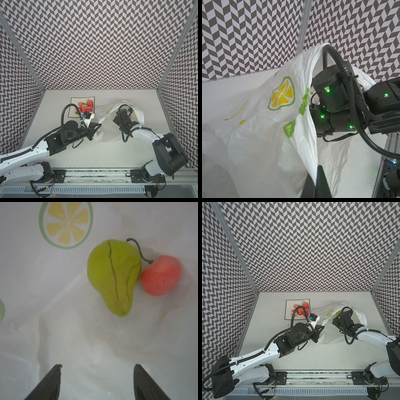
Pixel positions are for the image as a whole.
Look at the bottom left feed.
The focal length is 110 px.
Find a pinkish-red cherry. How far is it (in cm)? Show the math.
Location: (161, 275)
Opposite edges: (152, 263), (172, 289)
Apparent size = √((172 - 152)² + (289 - 263)²) = 33 px
True size ≈ 3.7 cm
Distance = focal length · true size / apparent size = 110 · 3.7 / 33 = 12.3 cm
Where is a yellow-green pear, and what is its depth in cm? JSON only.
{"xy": [114, 275], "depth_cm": 12.0}
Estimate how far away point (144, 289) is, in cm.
14.7
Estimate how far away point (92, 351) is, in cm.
17.5
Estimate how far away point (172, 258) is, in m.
0.130
